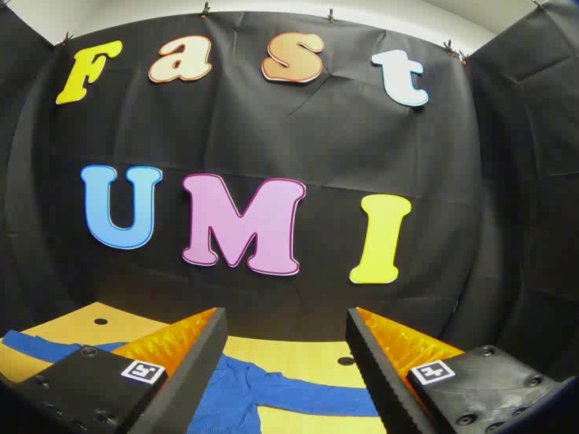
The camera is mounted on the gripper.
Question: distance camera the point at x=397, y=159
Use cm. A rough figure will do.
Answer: 73

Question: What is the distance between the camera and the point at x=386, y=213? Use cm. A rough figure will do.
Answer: 72

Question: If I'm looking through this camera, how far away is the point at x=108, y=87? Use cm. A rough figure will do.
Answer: 62

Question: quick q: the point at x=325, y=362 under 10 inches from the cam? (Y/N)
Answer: N

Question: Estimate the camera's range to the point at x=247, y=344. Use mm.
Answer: 767

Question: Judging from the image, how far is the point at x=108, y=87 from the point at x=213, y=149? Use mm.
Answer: 520

